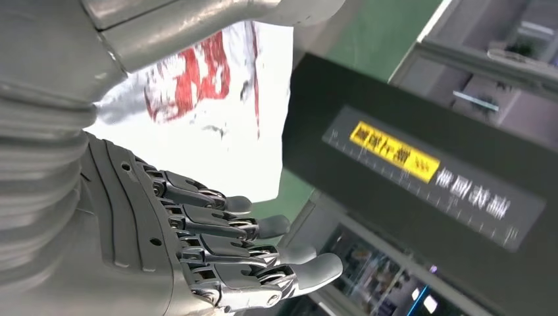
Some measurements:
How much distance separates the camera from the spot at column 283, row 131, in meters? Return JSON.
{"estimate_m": 0.36}

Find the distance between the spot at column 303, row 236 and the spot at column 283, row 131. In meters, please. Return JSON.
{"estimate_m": 2.11}

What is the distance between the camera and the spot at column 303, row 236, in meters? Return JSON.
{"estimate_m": 2.36}

